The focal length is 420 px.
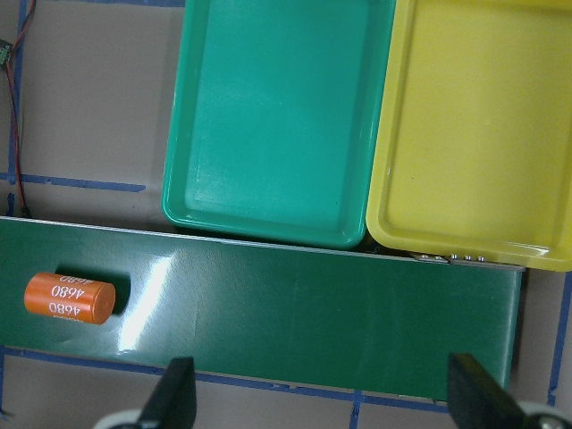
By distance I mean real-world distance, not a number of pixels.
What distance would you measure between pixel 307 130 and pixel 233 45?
0.14 metres

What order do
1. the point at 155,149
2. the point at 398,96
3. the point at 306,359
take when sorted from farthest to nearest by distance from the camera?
the point at 155,149
the point at 398,96
the point at 306,359

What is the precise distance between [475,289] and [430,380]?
0.11 m

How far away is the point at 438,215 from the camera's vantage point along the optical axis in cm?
51.4

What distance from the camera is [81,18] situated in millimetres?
538

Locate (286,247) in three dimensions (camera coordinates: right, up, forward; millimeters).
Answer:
(-2, -36, 460)

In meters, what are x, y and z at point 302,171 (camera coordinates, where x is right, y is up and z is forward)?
(0.018, 0.055, 0.522)

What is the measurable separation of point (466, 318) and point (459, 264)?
0.195 feet

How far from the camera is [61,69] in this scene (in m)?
0.54

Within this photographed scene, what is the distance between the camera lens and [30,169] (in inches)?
21.79

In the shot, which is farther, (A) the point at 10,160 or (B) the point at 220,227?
(A) the point at 10,160

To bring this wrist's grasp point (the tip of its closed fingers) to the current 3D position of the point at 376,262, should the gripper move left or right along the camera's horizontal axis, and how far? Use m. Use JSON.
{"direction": "right", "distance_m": 0.085}

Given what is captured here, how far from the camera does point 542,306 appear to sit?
20.13 inches

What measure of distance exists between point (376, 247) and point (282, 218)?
0.401 ft

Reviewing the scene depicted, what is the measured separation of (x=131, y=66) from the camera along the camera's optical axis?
21.12 inches

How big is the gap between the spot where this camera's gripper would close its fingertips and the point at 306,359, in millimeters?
318

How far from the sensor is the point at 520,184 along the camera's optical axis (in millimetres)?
506

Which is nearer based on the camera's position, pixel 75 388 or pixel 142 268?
pixel 142 268

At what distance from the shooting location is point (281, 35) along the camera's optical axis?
0.52 metres

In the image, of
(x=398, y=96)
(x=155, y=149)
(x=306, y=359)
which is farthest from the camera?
(x=155, y=149)

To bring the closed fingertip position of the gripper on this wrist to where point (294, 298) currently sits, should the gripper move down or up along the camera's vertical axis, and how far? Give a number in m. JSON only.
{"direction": "down", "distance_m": 0.035}

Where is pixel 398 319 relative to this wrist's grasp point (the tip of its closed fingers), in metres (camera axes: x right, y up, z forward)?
(0.108, -0.057, 0.292)

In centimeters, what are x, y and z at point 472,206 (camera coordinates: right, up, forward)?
(22.7, 1.0, 51.1)

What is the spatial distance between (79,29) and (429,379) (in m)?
0.60

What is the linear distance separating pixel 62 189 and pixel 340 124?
0.38 meters

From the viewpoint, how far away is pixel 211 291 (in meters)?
0.47

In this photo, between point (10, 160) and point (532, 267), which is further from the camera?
point (10, 160)
